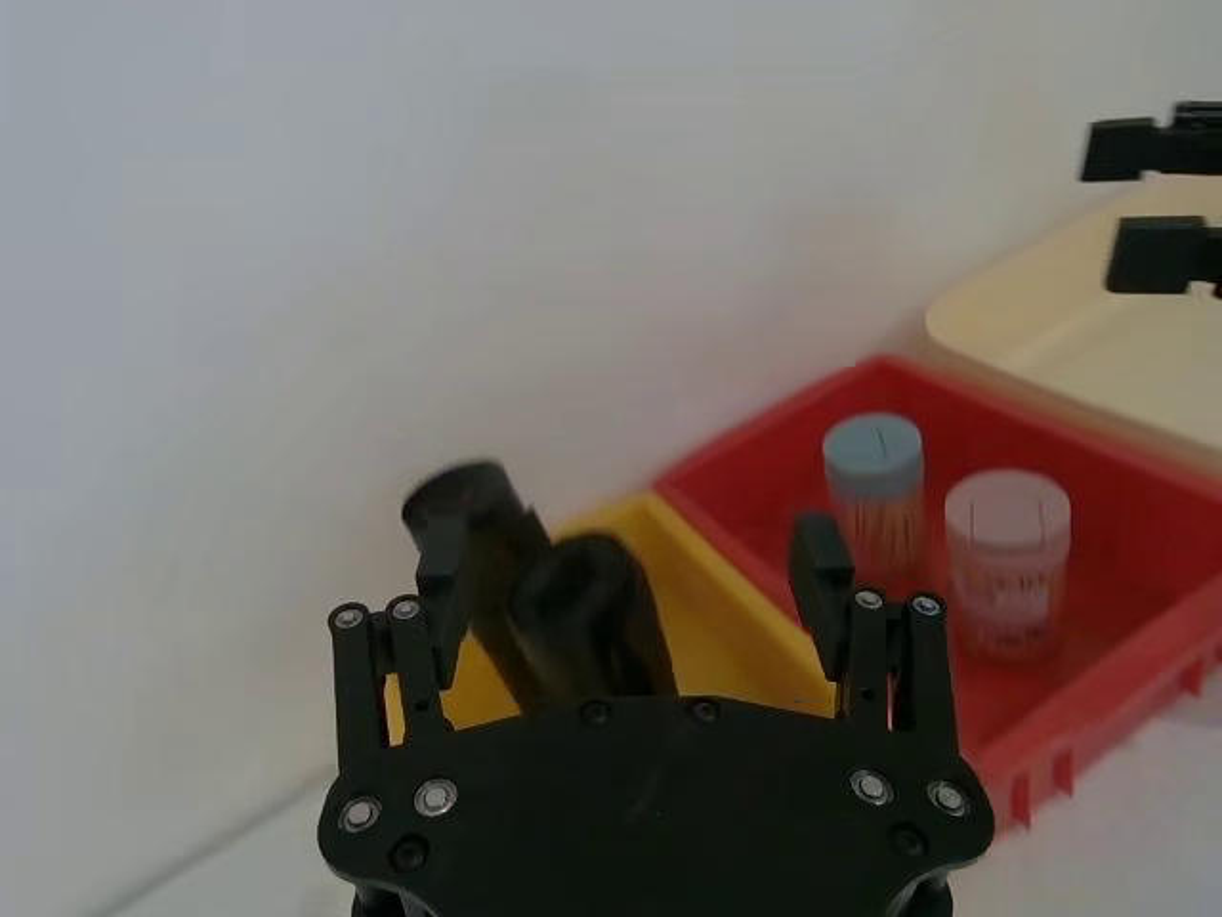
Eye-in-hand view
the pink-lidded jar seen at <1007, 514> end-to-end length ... 0.088 meters.
